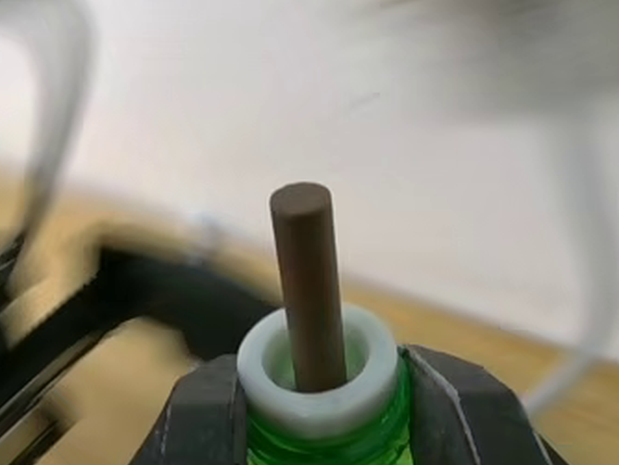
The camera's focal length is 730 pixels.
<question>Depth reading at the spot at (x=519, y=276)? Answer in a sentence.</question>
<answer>The spot at (x=519, y=276) sits 30 cm from the camera.</answer>
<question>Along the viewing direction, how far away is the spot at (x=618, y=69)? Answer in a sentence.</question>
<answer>The picture puts the spot at (x=618, y=69) at a depth of 22 cm.</answer>
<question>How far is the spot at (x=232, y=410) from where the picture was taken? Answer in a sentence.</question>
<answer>The estimated depth of the spot at (x=232, y=410) from the camera is 8 cm.</answer>
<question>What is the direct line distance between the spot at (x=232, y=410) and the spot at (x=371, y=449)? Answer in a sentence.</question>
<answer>Taking depth into account, the spot at (x=232, y=410) and the spot at (x=371, y=449) are 2 cm apart.</answer>
